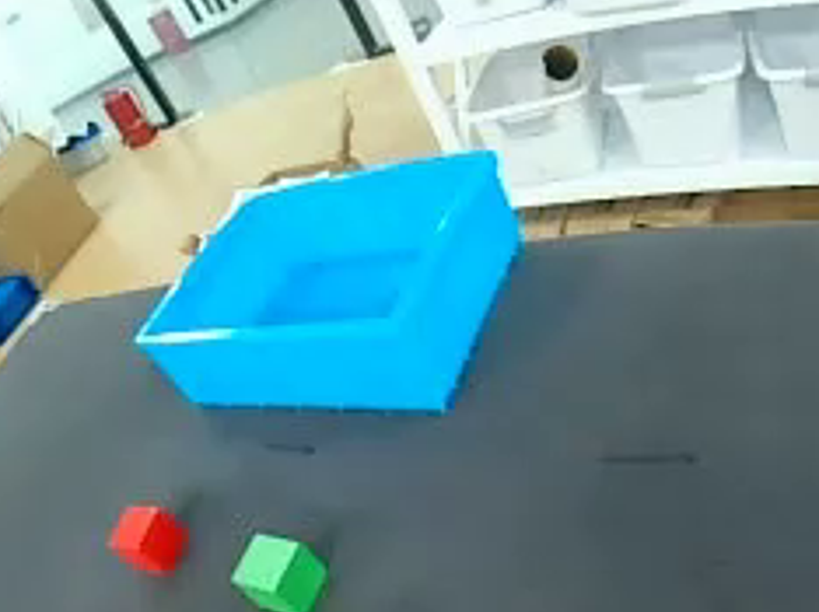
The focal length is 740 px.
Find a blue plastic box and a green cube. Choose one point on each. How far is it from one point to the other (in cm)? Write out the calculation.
Blue plastic box: at (344, 292), depth ≈ 54.3 cm
Green cube: at (281, 571), depth ≈ 34.2 cm
Gap across the image ≈ 16.5 cm
Depth gap = 54.3 - 34.2 = 20.1 cm
Distance = √(gap across the image² + depth gap²) = √(16.5² + 20.1²) = 26.0 cm
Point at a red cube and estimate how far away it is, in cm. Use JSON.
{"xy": [148, 536], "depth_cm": 40.4}
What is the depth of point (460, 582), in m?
0.334
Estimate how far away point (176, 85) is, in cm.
372.6
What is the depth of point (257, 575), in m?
0.346
